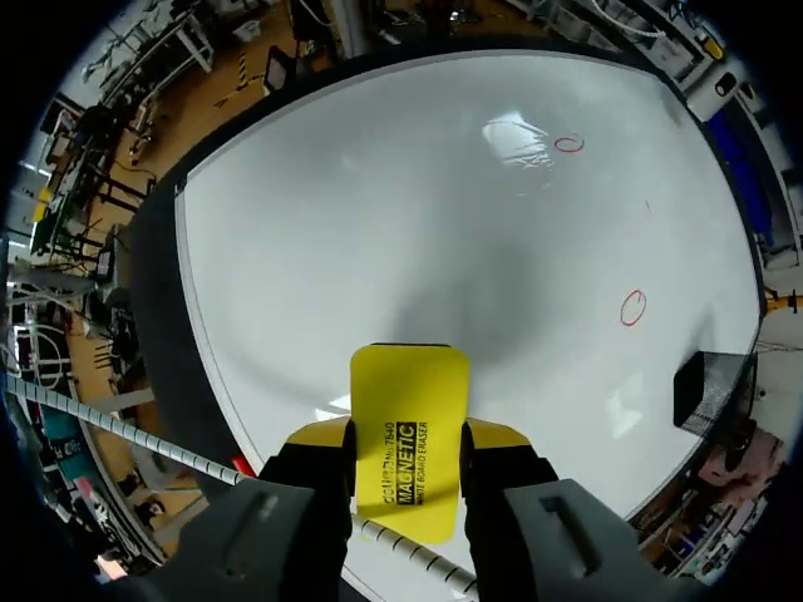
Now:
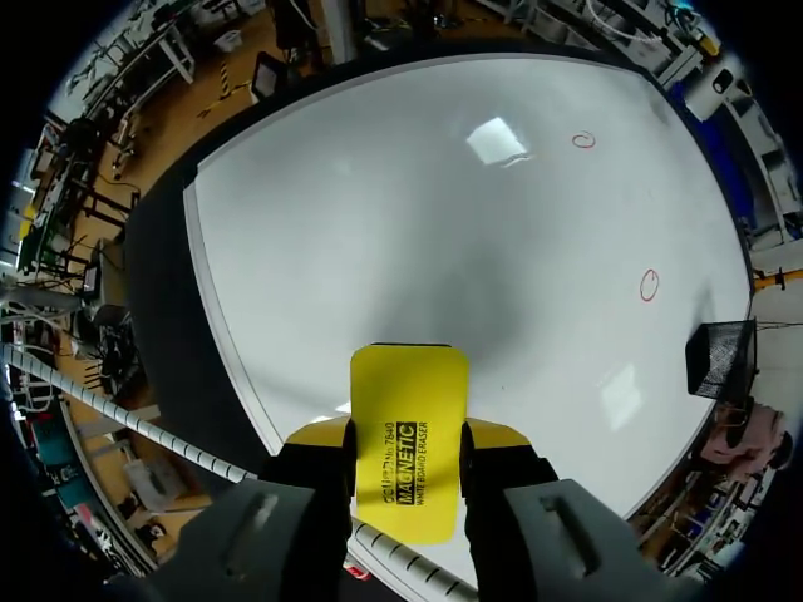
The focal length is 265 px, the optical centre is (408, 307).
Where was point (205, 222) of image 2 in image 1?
[190, 230]
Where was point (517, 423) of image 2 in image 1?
hidden
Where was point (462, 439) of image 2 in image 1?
on the gripper
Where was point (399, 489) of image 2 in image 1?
moved
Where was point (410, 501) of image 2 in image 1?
moved
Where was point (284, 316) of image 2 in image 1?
[246, 320]
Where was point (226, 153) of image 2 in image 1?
[210, 164]
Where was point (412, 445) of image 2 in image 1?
moved
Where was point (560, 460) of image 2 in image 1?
hidden
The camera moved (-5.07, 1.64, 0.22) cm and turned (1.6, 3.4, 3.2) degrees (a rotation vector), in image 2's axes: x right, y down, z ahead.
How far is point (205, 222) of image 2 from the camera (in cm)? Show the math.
Same point in image 1: (190, 230)
Lens distortion: too large to triangulate
Depth: about 17.4 cm
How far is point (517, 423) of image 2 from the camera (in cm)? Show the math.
Same point in image 1: hidden, so can't triangulate
Depth: about 16.6 cm
